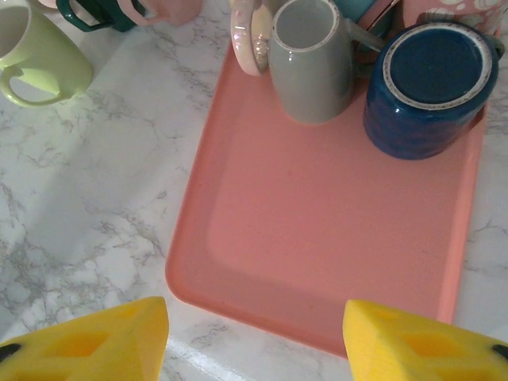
Question: Suppose a bug flipped the camera feed horizontally. Would the mug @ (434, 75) then show up to the left or right of the handle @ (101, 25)?
a. left b. right
Answer: a. left

Question: Interpolating halfway from the handle toward the mug, is the new point to the right or left of where you started?
a. right b. left
Answer: a. right

Question: Would the lens need a shorter focus distance for the mug than for the handle?
a. yes b. no
Answer: a. yes

